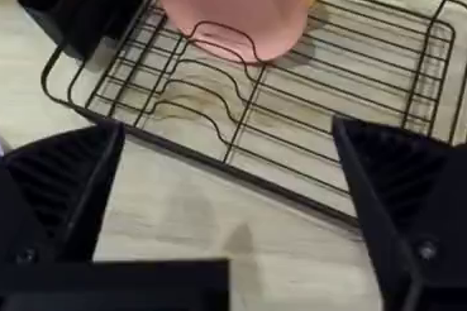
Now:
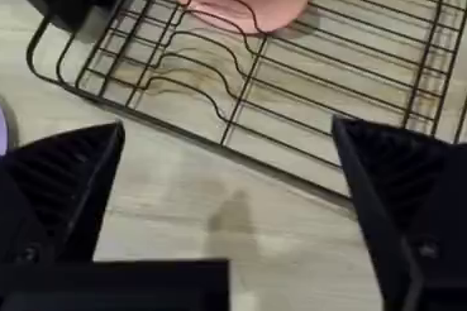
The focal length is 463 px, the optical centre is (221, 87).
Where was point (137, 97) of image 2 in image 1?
[143, 121]
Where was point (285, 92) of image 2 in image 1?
[283, 117]
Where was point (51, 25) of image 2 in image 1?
[63, 54]
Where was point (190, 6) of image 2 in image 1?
[193, 37]
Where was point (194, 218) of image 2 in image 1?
[195, 238]
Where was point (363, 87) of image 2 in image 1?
[358, 113]
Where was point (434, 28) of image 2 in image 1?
[422, 58]
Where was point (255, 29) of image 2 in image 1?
[254, 58]
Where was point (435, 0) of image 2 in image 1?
[423, 33]
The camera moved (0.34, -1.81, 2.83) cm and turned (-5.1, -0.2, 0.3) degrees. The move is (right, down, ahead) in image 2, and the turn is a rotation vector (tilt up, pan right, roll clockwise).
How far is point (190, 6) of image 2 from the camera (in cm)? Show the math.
Match in image 1: (193, 37)
Lens distortion: small
Corrected for the turn = (193, 37) rotated by (5.1, 0.2, -0.3) degrees = (194, -5)
Shift in y = -5 - 6 = -11 px
Pixels from centre = -5 - 87 = -92 px
Depth = (focal length * move down - pixels from centre * move ahead) / shift = (463 * (-1.81) - (-92) * 2.83) / (-11) = (-838.03 - (-260.36)) / (-11) = -577.67 / (-11) = 52.5 cm
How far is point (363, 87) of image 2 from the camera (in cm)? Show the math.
Match in image 1: (358, 113)
Lens distortion: small
Corrected for the turn = (358, 113) rotated by (5.1, 0.2, -0.3) degrees = (360, 71)
Shift in y = 71 - 87 = -16 px
Pixels from centre = 71 - 87 = -16 px
Depth = (focal length * move down - pixels from centre * move ahead) / shift = (463 * (-1.81) - (-16) * 2.83) / (-16) = (-838.03 - (-45.28)) / (-16) = -792.75 / (-16) = 49.5 cm
